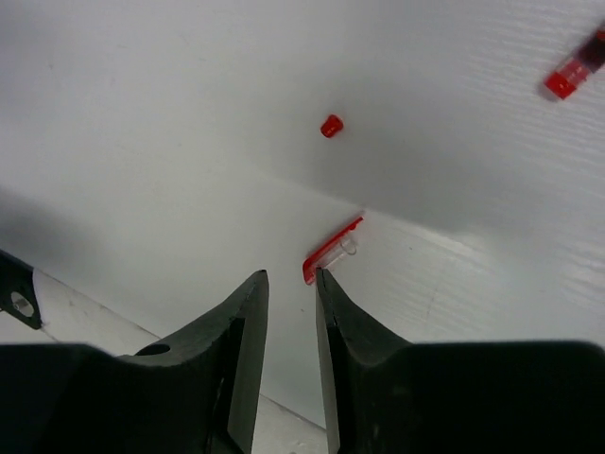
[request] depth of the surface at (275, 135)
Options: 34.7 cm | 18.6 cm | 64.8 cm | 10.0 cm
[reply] 18.6 cm
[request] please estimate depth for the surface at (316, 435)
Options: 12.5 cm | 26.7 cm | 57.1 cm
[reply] 26.7 cm
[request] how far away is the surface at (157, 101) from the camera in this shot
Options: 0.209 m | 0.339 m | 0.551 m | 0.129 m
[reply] 0.209 m
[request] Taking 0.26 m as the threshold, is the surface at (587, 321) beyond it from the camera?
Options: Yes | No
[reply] No
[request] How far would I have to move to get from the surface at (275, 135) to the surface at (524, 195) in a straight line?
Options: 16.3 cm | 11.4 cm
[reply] 11.4 cm
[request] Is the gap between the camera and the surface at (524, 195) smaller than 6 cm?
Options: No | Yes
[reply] No
